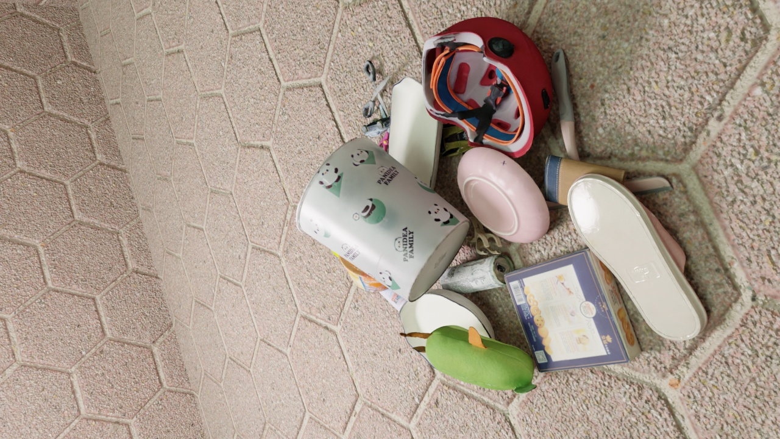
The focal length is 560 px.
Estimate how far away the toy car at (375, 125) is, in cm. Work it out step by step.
Endpoints: (362, 132), (390, 119)
True span ≈ 6.5 cm
Apparent span = √((390 - 362)² + (132 - 119)²) = 31 px
Distance from the camera = focal length × true span / apparent span = 560 × 6.5 / 31 = 117.4 cm
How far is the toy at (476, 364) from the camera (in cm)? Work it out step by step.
Endpoints: (400, 333), (529, 391)
True span ≈ 25.4 cm
Apparent span = √((529 - 400)² + (391 - 333)²) = 141 px
Distance from the camera = focal length × true span / apparent span = 560 × 25.4 / 141 = 100.9 cm
